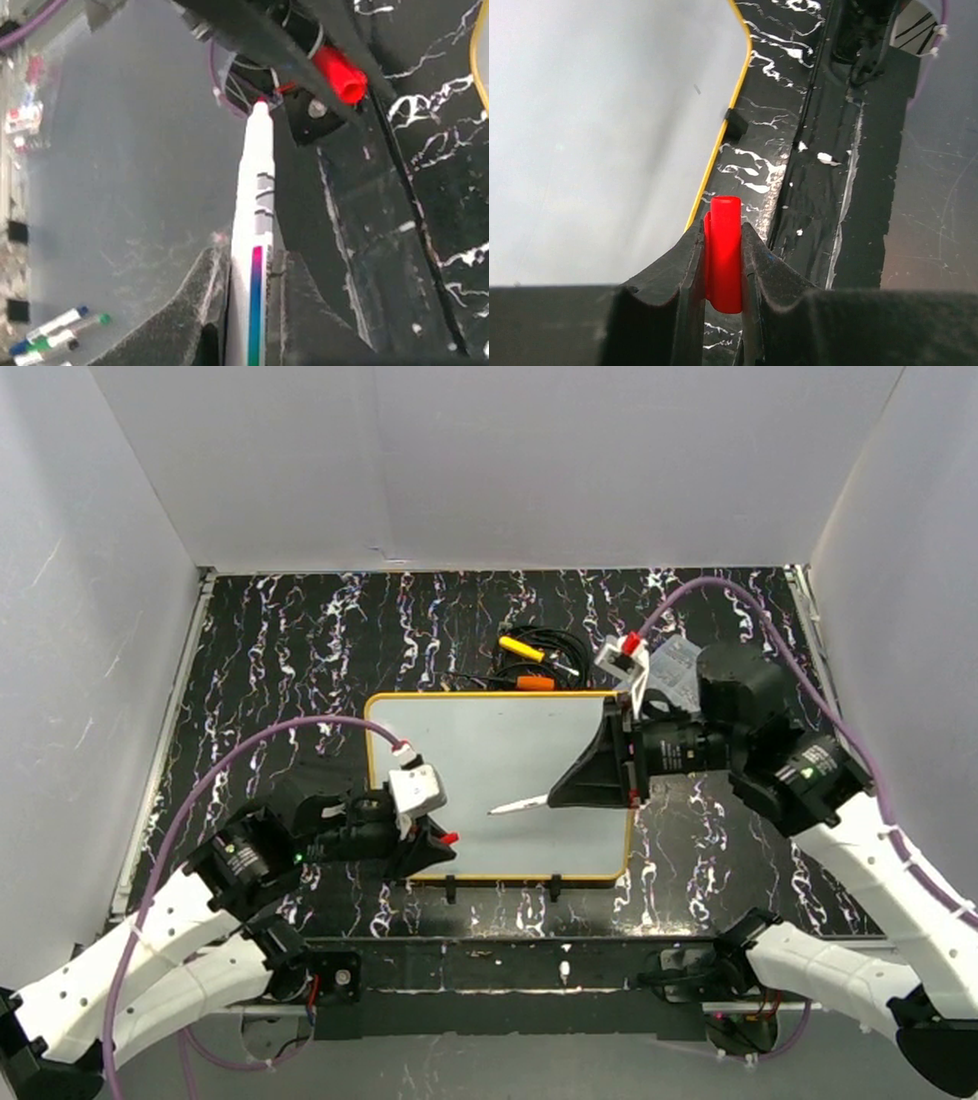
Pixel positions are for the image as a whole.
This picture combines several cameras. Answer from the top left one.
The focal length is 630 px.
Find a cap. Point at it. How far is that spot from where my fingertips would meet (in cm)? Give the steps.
Where the fingertips would meet: at (254, 261), depth ~ 14.9 cm
Cap: at (340, 77), depth ~ 27.6 cm
Ahead = object depth - fingertip depth = 27.6 - 14.9 = 12.7 cm
Right of the fingertips ~ 3.1 cm
Down from the fingertips ~ -6.6 cm
Straight-line distance = sqrt(ahead**2 + right**2 + down**2) = sqrt(12.7**2 + 3.1**2 + (-6.6)**2) = 14.6 cm
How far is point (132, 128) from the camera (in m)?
0.737
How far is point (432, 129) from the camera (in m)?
0.489
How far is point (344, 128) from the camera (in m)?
0.545
